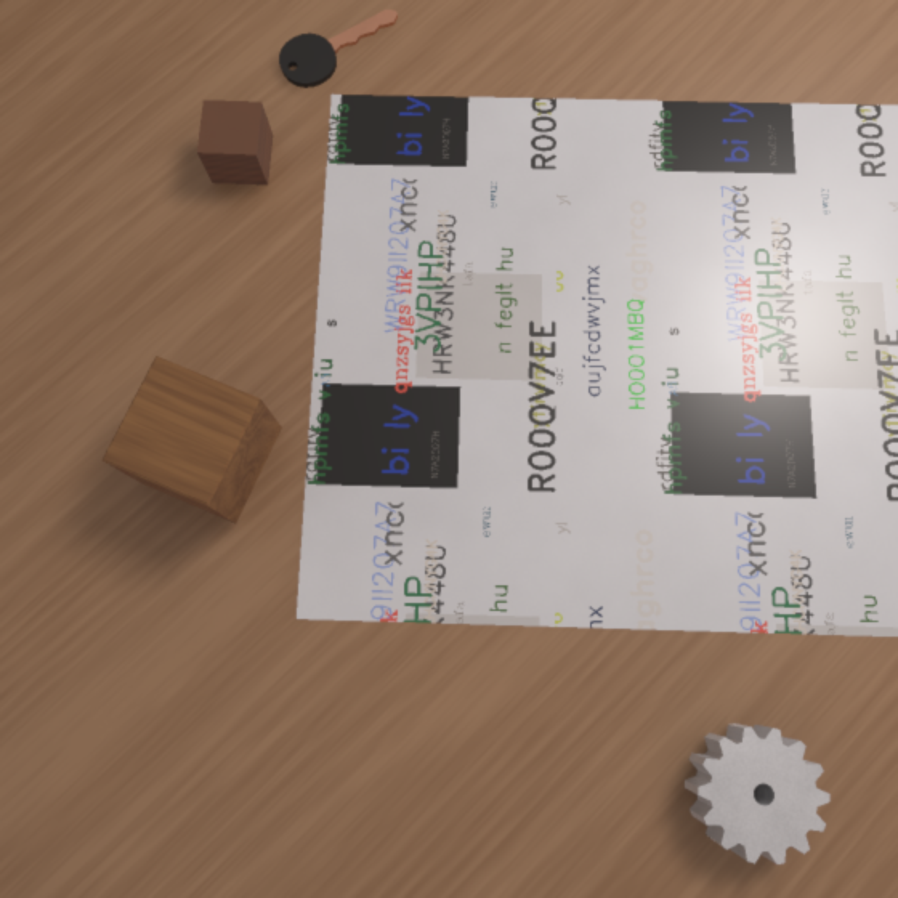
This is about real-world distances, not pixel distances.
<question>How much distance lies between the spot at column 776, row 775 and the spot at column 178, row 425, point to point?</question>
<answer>0.224 meters.</answer>
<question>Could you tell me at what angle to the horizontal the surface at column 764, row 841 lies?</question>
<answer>0°.</answer>
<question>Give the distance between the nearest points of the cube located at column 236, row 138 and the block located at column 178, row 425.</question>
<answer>0.086 meters.</answer>
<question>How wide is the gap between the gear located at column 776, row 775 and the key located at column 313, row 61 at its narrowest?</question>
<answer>0.290 meters.</answer>
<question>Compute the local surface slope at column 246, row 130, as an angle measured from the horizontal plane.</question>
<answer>0°.</answer>
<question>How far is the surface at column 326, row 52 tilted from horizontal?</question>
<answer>3°.</answer>
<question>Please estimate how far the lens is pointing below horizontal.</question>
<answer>77°.</answer>
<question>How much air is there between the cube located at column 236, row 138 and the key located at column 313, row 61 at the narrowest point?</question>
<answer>0.024 meters.</answer>
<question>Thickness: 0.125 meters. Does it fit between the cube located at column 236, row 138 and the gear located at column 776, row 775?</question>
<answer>Yes.</answer>
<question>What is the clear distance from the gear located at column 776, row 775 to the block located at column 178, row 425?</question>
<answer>0.178 meters.</answer>
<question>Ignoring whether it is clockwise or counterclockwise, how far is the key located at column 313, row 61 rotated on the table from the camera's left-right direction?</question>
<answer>22°.</answer>
